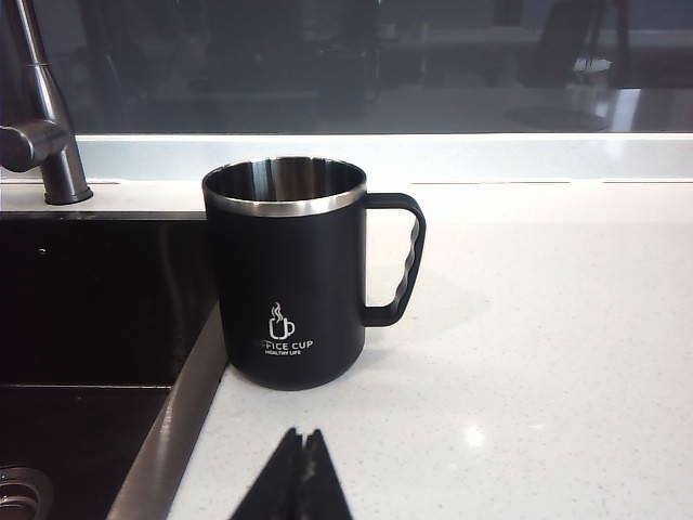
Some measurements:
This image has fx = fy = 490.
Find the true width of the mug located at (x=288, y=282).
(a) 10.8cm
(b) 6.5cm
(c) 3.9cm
(a)
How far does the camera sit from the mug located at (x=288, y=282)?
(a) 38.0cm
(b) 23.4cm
(b)
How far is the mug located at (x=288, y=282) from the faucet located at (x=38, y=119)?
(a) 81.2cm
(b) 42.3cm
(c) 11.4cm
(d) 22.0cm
(b)
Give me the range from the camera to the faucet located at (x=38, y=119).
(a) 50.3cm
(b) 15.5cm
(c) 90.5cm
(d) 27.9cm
(a)
